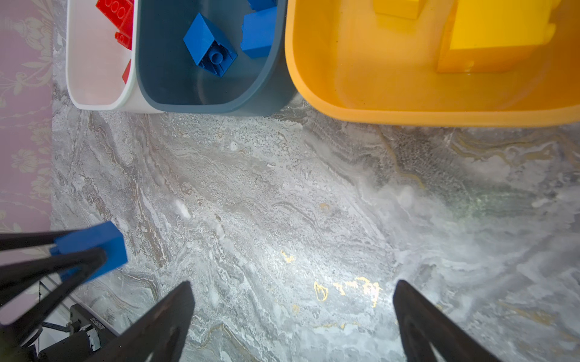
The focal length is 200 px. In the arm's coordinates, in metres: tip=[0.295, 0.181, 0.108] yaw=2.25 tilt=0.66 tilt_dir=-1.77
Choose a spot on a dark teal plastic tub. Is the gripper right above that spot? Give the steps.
Dark teal plastic tub: pixel (254, 89)
Going straight down, the gripper lands at: (338, 239)
Offset right in the image ≈ -0.038 m
Offset up in the image ≈ 0.106 m
Image right, in the arm's axes = (cos(yaw), sin(yaw)) = (cos(2.25), sin(2.25)) = (-0.628, 0.778)
Image up, in the arm's axes = (-sin(yaw), cos(yaw)) = (-0.778, -0.628)
Move = offset right × image right + offset up × image up = -0.038 × (-0.628, 0.778) + 0.106 × (-0.778, -0.628) = (-0.059, -0.096) m
Target = tip + move = (0.295, 0.181) + (-0.059, -0.096) = (0.236, 0.085) m
Length of the move = √((-0.059)² + (-0.096)²) = 0.113 m
Lined up (within 0.02 m)? 0.113 ≥ 0.02, so no
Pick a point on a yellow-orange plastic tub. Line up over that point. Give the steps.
Yellow-orange plastic tub: pixel (361, 58)
Going straight down, the gripper lands at: (338, 239)
Offset right in the image ≈ 0.023 m
Offset up in the image ≈ 0.141 m
Image right, in the arm's axes = (cos(yaw), sin(yaw)) = (cos(2.25), sin(2.25)) = (-0.628, 0.778)
Image up, in the arm's axes = (-sin(yaw), cos(yaw)) = (-0.778, -0.628)
Move = offset right × image right + offset up × image up = 0.023 × (-0.628, 0.778) + 0.141 × (-0.778, -0.628) = (-0.124, -0.071) m
Target = tip + move = (0.295, 0.181) + (-0.124, -0.071) = (0.171, 0.110) m
Length of the move = √((-0.124)² + (-0.071)²) = 0.143 m
Lined up to begin with (within 0.02 m)? 0.143 ≥ 0.02, so no
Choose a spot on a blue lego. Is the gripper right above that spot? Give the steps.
Blue lego: pixel (212, 52)
Going straight down, the gripper lands at: (338, 239)
Offset right in the image ≈ -0.119 m
Offset up in the image ≈ 0.173 m
Image right, in the arm's axes = (cos(yaw), sin(yaw)) = (cos(2.25), sin(2.25)) = (-0.628, 0.778)
Image up, in the arm's axes = (-sin(yaw), cos(yaw)) = (-0.778, -0.628)
Move = offset right × image right + offset up × image up = -0.119 × (-0.628, 0.778) + 0.173 × (-0.778, -0.628) = (-0.060, -0.201) m
Target = tip + move = (0.295, 0.181) + (-0.060, -0.201) = (0.235, -0.020) m
Length of the move = √((-0.060)² + (-0.201)²) = 0.210 m
Lined up (within 0.02 m)? 0.210 ≥ 0.02, so no
